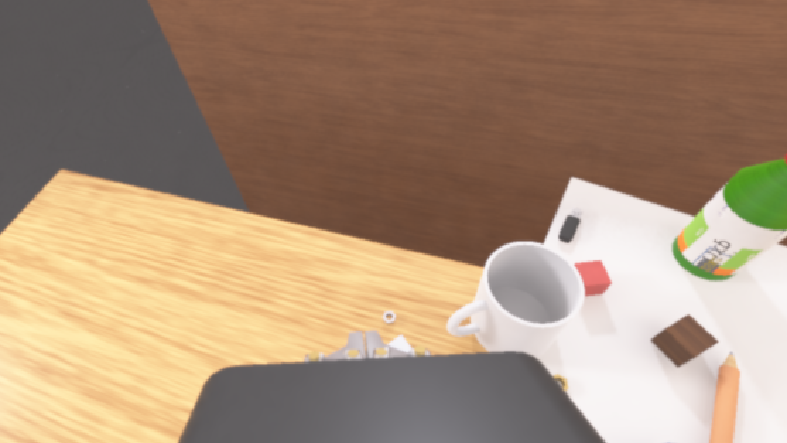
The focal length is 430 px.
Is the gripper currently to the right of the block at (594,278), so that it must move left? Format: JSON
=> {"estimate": false}
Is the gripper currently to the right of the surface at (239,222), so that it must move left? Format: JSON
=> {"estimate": true}
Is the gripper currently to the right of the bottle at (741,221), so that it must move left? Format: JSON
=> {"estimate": false}
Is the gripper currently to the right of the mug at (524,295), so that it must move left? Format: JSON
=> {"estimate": false}
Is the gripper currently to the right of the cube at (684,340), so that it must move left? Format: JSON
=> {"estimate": false}
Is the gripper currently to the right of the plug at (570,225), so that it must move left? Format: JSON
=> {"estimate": false}
